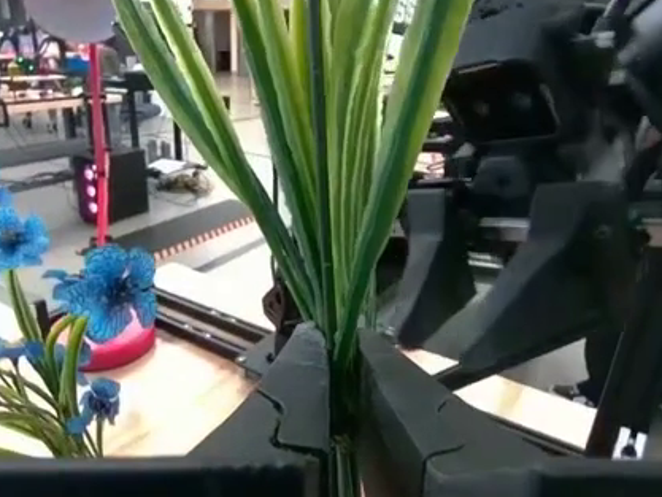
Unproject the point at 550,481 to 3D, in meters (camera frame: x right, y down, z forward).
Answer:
(0.017, 0.018, 0.039)

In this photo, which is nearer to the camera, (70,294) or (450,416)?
(450,416)

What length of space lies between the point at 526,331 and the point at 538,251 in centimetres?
3.0

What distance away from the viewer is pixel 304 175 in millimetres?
93

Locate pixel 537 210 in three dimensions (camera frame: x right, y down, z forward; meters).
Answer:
(0.078, -0.014, 0.201)

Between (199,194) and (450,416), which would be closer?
(450,416)

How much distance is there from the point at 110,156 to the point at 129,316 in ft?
11.078

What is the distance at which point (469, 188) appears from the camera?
0.244 meters

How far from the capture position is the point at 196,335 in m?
0.742

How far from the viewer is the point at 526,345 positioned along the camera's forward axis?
0.185m

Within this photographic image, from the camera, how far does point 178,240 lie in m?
2.998

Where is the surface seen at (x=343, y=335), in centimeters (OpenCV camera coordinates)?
(0.2, 1.7, 9.7)

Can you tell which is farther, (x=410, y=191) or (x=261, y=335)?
(x=261, y=335)

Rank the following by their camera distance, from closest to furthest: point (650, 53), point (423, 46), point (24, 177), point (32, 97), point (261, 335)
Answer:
1. point (423, 46)
2. point (650, 53)
3. point (261, 335)
4. point (32, 97)
5. point (24, 177)

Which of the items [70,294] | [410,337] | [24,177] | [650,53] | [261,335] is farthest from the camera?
[24,177]

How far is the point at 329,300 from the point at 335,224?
0.047 feet

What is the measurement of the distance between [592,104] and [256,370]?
21.08 inches

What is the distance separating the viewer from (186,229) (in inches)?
125.22

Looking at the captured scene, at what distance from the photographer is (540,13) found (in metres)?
0.204

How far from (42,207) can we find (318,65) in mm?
3892

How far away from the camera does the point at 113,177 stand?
3.261 m

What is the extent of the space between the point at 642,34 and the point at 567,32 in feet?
0.146

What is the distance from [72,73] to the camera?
3429 mm
